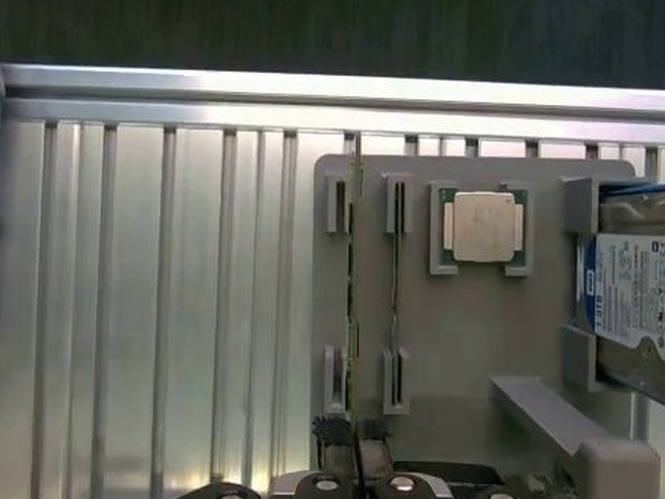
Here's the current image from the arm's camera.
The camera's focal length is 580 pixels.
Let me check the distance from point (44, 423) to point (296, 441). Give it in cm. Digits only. 16.8
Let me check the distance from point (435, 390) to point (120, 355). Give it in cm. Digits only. 20.7
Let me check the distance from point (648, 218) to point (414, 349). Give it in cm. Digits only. 15.7
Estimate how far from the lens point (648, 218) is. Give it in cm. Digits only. 28.7
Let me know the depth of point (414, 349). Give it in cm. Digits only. 37.3
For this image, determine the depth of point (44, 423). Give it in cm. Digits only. 38.1
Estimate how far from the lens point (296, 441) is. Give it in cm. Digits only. 38.4
